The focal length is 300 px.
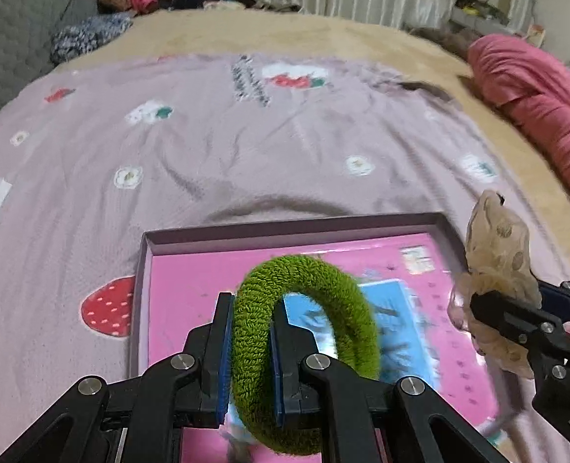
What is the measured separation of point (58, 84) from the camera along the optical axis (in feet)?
1.48

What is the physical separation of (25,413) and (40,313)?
3.66 inches

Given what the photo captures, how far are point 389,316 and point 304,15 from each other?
1302 millimetres

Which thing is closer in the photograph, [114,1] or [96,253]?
[96,253]

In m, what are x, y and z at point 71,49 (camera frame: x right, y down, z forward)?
(-0.637, -0.563, 0.635)

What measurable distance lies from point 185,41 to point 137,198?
2.177ft

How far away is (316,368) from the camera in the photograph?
78 mm

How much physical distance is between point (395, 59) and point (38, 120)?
36.32 inches

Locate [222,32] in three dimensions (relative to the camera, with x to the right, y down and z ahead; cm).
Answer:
(-17.7, -60.5, 77.0)

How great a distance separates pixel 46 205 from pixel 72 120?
0.616 ft

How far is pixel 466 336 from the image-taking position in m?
0.24

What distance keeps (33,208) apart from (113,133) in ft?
0.50

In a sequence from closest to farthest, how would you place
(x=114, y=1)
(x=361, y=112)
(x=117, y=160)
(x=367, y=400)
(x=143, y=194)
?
(x=367, y=400) < (x=143, y=194) < (x=117, y=160) < (x=361, y=112) < (x=114, y=1)

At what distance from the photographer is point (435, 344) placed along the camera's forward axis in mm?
235

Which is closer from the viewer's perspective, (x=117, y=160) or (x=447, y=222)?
(x=447, y=222)

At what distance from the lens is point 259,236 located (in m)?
0.27

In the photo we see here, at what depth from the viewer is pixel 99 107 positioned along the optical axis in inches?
15.45

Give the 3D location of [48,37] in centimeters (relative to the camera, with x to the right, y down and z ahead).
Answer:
(-72.2, -61.4, 58.7)

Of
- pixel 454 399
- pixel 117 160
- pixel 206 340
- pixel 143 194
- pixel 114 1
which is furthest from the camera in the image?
pixel 114 1

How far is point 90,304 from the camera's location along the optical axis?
21.4 centimetres

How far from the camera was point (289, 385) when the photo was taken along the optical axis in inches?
2.92

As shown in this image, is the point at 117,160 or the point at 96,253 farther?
the point at 117,160

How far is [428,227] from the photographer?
0.31 metres
